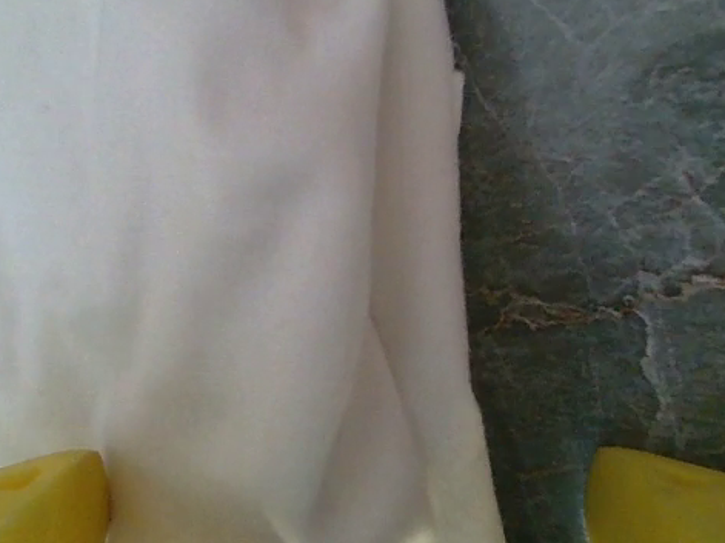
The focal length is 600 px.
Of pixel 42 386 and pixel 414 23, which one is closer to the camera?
pixel 414 23

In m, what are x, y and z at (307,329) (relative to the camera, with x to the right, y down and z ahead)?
(-0.008, 0.008, 0.084)

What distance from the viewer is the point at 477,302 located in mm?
97

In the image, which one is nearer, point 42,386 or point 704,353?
point 704,353

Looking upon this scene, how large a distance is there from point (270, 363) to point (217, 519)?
0.026 meters

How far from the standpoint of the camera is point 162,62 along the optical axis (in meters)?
0.085

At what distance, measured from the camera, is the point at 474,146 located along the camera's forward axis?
0.091 meters

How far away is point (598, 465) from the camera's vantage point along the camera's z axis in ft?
0.298

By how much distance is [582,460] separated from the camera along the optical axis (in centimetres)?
9.4

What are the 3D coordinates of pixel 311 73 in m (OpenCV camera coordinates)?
(-0.007, -0.027, 0.082)

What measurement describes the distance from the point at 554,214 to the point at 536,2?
30mm

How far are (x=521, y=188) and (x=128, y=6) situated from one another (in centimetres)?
6.4

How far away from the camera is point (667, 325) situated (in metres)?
0.084

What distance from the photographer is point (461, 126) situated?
0.301 ft

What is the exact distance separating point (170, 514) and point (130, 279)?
0.037m

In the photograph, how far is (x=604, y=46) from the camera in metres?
0.080

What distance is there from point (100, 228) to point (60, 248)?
0.011 meters

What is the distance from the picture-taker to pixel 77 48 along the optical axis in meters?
0.094

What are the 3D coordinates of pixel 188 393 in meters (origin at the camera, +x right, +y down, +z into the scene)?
(-0.026, 0.018, 0.089)

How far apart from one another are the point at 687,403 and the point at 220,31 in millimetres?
83
